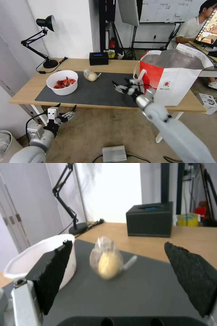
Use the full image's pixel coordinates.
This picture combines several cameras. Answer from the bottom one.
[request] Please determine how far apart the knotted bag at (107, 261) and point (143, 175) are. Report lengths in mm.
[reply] 464
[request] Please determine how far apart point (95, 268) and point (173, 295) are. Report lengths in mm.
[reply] 222
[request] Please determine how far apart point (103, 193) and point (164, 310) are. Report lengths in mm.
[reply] 672
